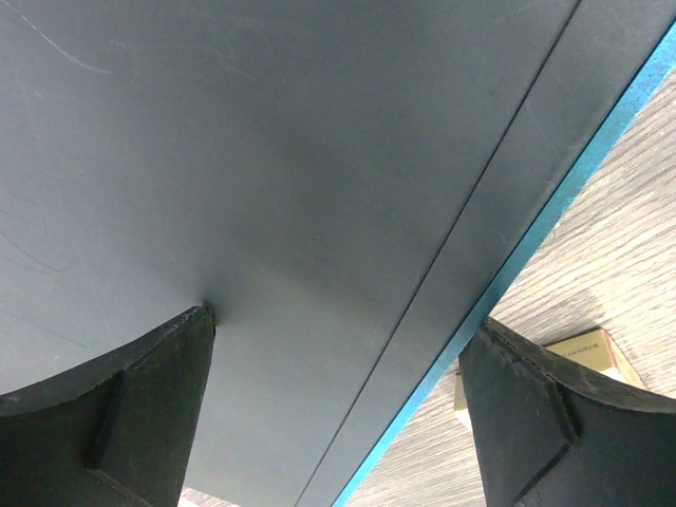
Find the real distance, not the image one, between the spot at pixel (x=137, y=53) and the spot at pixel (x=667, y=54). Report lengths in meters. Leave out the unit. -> 0.103
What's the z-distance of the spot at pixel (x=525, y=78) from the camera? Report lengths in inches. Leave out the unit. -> 3.4
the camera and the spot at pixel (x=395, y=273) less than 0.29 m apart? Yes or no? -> Yes.
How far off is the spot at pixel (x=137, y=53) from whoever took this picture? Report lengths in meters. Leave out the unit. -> 0.099
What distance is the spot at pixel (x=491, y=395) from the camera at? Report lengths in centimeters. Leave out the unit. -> 10.6
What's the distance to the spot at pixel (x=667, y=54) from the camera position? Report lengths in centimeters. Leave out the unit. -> 7.8
